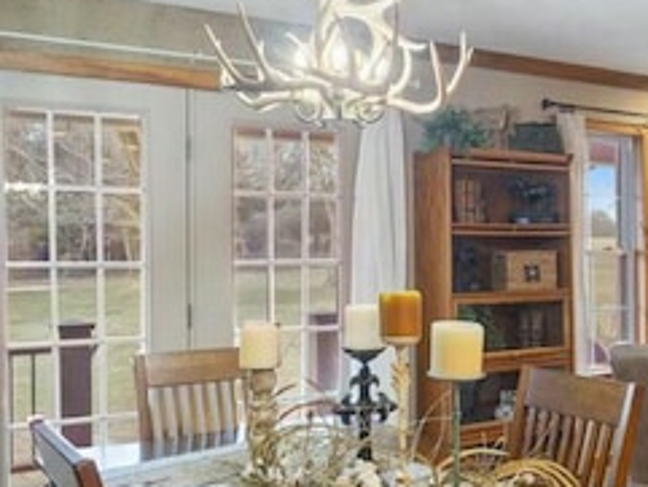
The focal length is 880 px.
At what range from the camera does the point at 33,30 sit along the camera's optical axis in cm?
374

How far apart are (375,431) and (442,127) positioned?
2.46 meters

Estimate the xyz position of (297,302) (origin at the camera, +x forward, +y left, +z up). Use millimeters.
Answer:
(4254, 111, -288)

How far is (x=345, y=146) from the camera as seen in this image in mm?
4395

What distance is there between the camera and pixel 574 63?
515 centimetres

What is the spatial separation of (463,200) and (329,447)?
273cm

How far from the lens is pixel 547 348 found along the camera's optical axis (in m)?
4.83

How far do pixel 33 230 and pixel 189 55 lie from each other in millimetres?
1005

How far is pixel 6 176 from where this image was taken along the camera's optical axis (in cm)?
370

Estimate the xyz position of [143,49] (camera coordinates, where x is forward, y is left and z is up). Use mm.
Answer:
(3911, 749, 825)

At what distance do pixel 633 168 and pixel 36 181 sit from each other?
146 inches

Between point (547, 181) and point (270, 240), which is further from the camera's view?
point (547, 181)

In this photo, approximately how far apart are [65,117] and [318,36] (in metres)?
1.97

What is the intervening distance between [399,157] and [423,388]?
121 centimetres

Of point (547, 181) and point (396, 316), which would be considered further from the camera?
point (547, 181)

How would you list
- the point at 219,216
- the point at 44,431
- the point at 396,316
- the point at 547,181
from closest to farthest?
the point at 44,431 → the point at 396,316 → the point at 219,216 → the point at 547,181

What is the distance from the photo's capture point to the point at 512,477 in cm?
180

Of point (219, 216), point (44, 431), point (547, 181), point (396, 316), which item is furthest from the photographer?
point (547, 181)

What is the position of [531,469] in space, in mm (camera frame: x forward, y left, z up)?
(1730, -426, -461)

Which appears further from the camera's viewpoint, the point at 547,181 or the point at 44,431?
the point at 547,181

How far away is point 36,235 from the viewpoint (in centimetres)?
375

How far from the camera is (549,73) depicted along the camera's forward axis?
16.8 feet

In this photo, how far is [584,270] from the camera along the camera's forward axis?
5.10m
